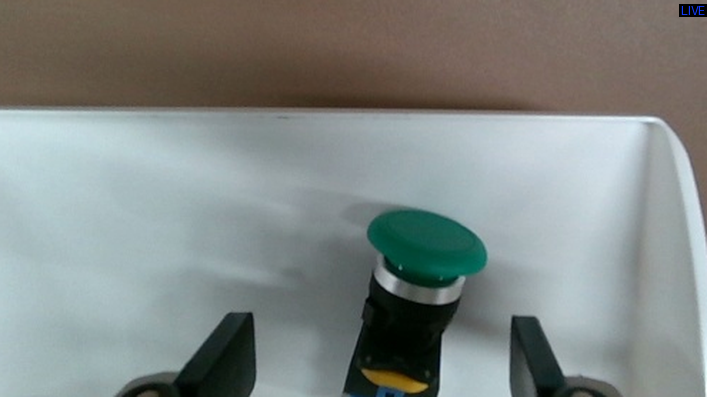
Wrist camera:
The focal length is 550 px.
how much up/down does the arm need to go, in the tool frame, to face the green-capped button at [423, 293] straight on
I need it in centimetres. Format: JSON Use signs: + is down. {"down_cm": -1.1}
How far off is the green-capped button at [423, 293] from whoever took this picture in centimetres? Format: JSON {"estimate_cm": 17.1}
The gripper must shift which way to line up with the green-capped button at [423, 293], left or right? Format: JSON {"estimate": "right"}
